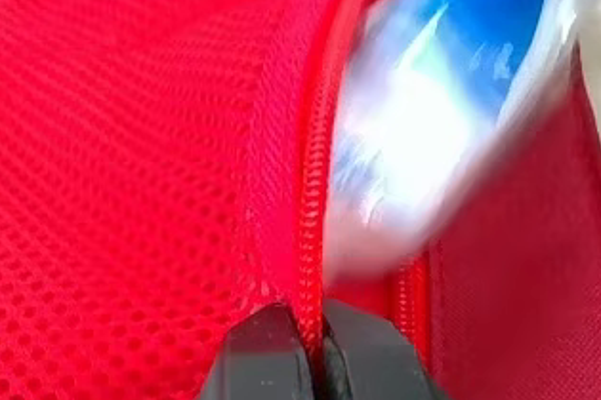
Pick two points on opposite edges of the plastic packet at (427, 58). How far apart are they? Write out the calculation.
Physical size: about 3.4 cm
Endpoints: (374, 10), (516, 137)
Size in the image = sqrt((516 - 374)^2 + (137 - 10)^2) = 191 px
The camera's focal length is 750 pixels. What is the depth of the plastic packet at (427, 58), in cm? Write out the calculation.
Distance = focal length * physical size / size in the image = 750 * 3.4 / 191 = 13.4 cm
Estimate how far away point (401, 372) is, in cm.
7.2
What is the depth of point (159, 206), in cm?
13.9
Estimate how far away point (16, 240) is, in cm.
14.8
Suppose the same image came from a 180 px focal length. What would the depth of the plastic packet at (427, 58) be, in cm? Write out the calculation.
Distance = focal length * physical size / size in the image = 180 * 3.4 / 191 = 3.2 cm
